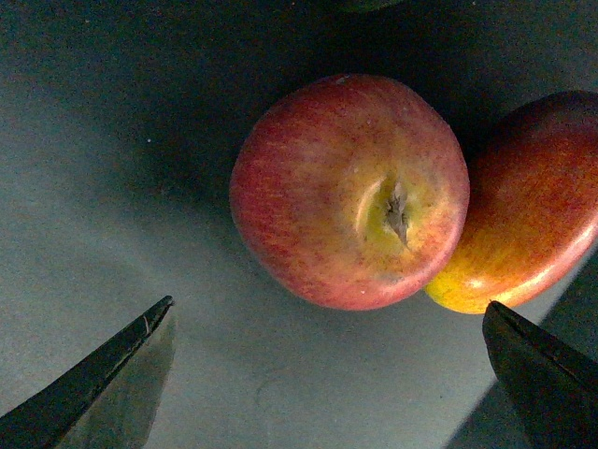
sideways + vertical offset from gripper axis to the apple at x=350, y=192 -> Right by 0.2 inches, up by 1.2 inches
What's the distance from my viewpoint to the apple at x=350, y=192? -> 3.8 inches
